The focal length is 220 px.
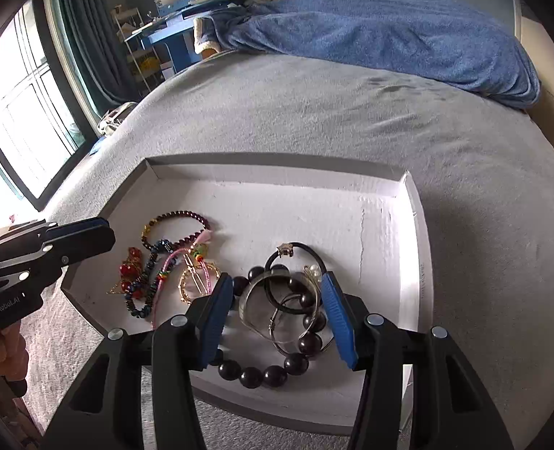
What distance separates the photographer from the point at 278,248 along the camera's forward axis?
16.2 cm

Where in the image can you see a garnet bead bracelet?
(176,225)

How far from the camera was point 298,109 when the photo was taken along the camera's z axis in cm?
32.6

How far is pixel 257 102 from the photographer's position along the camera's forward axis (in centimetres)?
36.4

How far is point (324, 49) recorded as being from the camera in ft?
1.89

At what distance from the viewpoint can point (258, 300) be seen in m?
0.15

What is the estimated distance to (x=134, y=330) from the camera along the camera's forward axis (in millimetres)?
145

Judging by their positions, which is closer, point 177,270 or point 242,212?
point 177,270

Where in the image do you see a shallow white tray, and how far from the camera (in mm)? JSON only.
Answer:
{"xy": [314, 211], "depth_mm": 191}

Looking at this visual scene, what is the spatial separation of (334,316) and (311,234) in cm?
9.3

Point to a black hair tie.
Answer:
(296,254)

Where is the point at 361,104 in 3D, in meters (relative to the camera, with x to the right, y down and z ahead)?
(0.144, -0.203, 0.320)

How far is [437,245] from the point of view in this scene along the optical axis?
6.21 inches

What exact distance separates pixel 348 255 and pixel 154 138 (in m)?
0.38

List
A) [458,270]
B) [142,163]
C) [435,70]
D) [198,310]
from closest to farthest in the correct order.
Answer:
[198,310], [458,270], [142,163], [435,70]

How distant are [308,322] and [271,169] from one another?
139 mm

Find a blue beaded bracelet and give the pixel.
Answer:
[143, 279]

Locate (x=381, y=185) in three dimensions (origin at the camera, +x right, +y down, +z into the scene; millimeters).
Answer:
(92, -35, 179)

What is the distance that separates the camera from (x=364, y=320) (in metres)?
0.08

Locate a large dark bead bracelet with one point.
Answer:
[263,374]

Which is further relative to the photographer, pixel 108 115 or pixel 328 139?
pixel 108 115

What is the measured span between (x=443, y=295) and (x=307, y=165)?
0.16 meters

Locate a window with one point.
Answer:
(17, 131)
